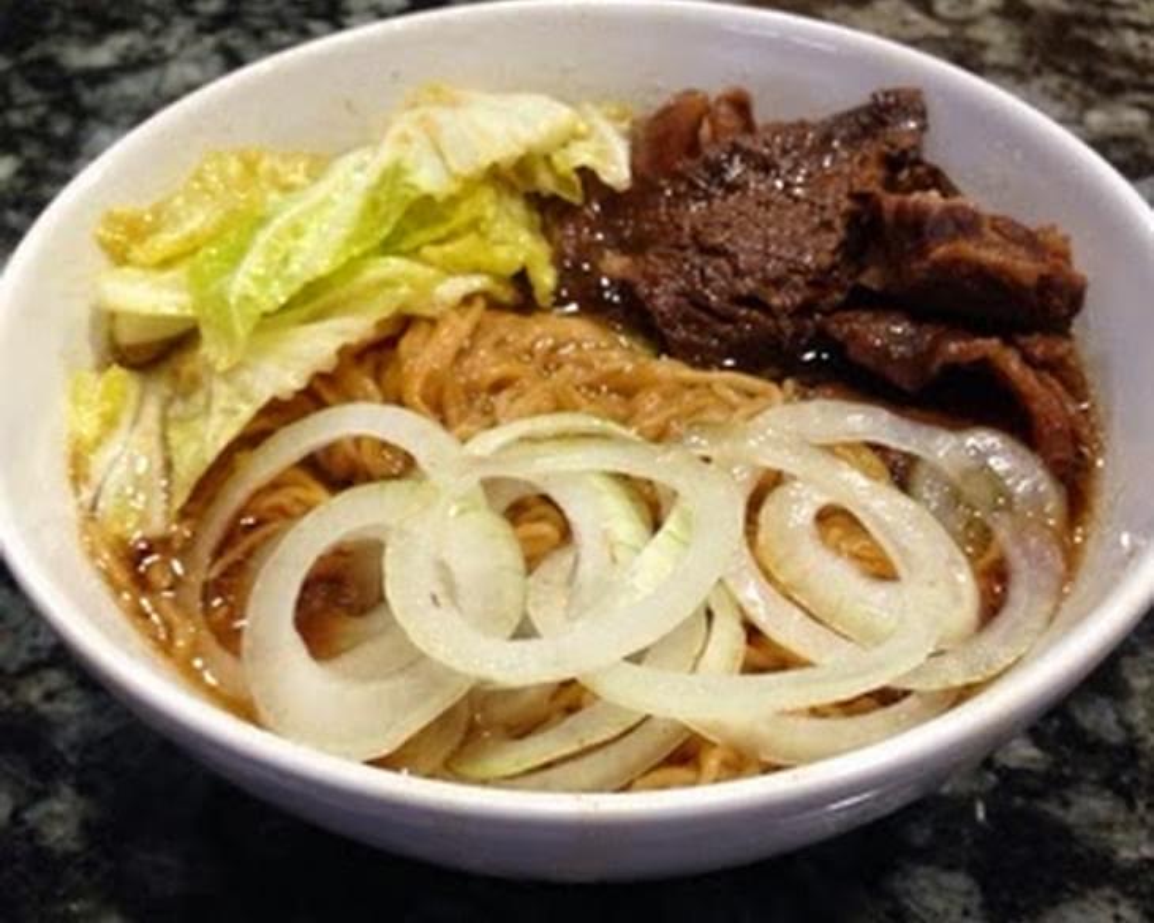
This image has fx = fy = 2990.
Depth to the beef noodle soup, please.
A. 20.3 cm B. 44.0 cm
B.
Can you tell how far the sliced white onion near (598, 626) is from the camera?
A. 40.7 cm B. 24.8 cm C. 66.9 cm
A.
In the real world, how long is the beef noodle soup?
A. 15.3 cm B. 28.9 cm
A.
wondering how long the sliced white onion near (598, 626) is
A. 4.9 cm B. 3.2 cm C. 7.6 cm
A.
